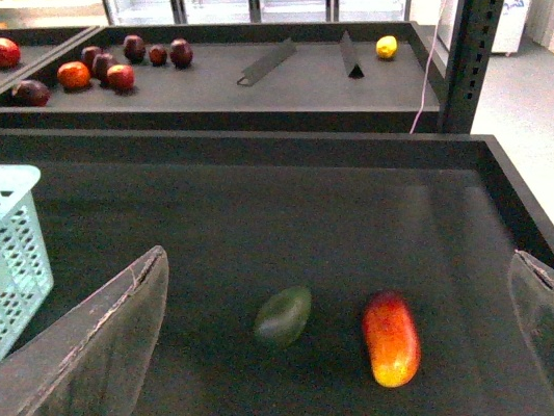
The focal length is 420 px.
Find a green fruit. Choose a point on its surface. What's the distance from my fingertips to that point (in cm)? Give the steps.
Where the fingertips would meet: pixel (336, 264), depth ≈ 10.0 cm
Green fruit: pixel (283, 316), depth ≈ 50.3 cm
Ahead = object depth - fingertip depth = 50.3 - 10.0 = 40.3 cm
Right of the fingertips ≈ -3.3 cm
Down from the fingertips ≈ 15.4 cm
Total distance = √(ahead² + right² + down²) = √(40.3² + (-3.3)² + 15.4²) = 43.3 cm
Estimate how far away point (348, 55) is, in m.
1.322
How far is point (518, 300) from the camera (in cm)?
9.5
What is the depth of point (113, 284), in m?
0.082
